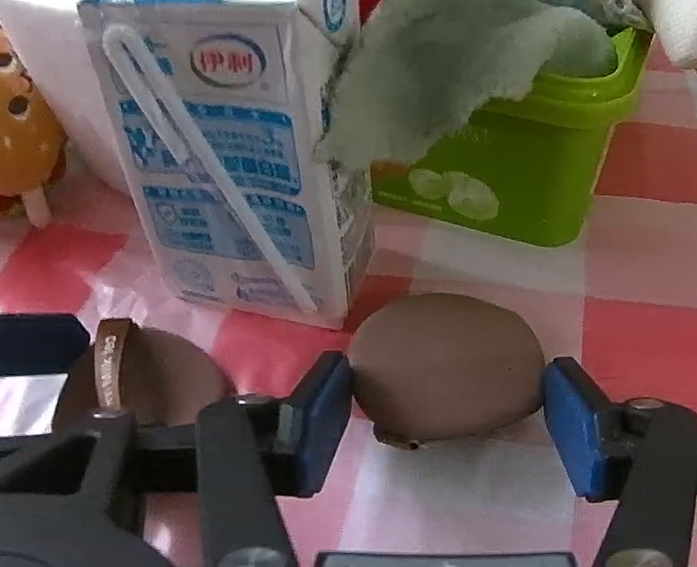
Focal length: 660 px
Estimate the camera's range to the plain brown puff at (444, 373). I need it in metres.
~0.141 m
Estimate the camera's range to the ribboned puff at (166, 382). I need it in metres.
~0.180 m
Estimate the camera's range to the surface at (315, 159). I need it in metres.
~0.159 m
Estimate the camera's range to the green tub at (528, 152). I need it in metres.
~0.191 m
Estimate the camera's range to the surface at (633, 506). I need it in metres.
~0.067 m
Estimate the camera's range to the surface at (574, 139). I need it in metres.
~0.182 m
